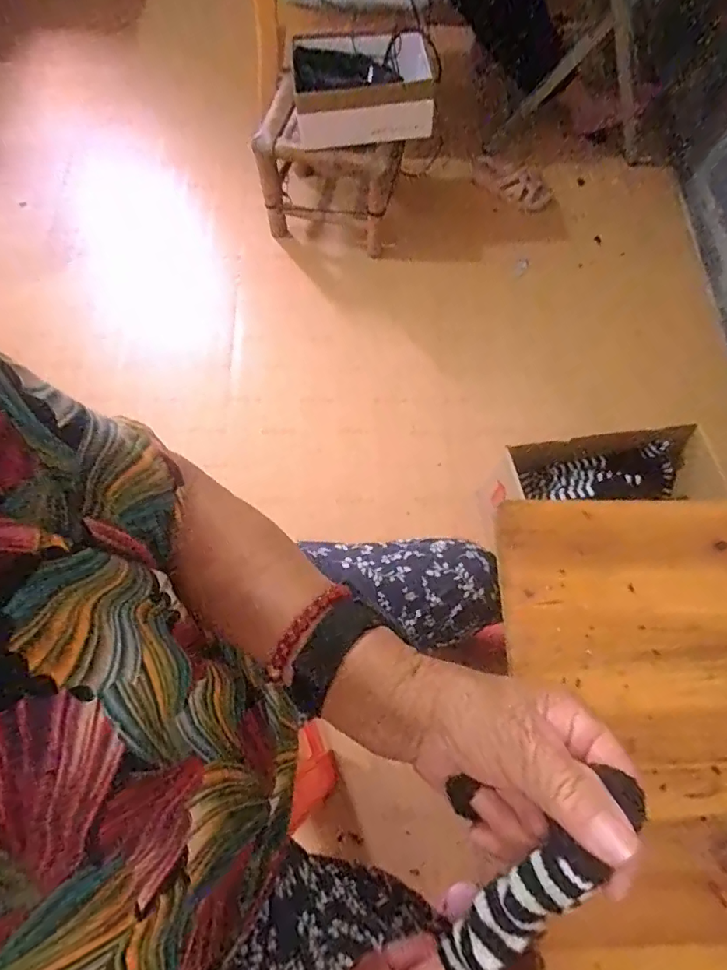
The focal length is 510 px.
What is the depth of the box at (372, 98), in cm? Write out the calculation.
Edges: (293, 91), (435, 91)
True span ≈ 30.4 cm
Span in the image = 435 - 293 = 142 px
Depth = focal length · true span / span in the image = 510 · 30.4 / 142 = 109.2 cm
